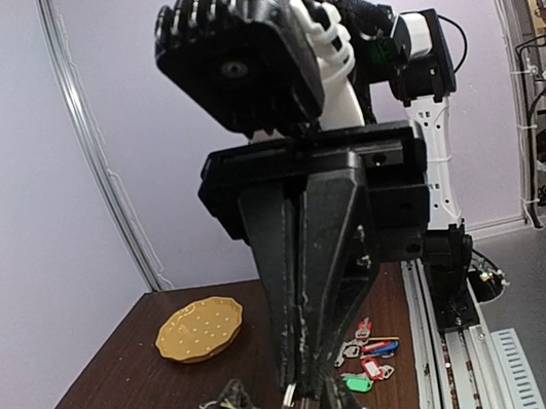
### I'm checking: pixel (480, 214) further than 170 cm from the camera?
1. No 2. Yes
1

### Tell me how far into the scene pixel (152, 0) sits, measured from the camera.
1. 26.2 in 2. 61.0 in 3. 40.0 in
1

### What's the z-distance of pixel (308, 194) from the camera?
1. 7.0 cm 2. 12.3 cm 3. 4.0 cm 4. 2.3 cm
2

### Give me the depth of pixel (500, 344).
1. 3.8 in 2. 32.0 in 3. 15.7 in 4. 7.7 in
3

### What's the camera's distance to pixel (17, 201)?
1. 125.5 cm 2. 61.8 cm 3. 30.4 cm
2

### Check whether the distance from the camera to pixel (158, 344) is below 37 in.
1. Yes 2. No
1

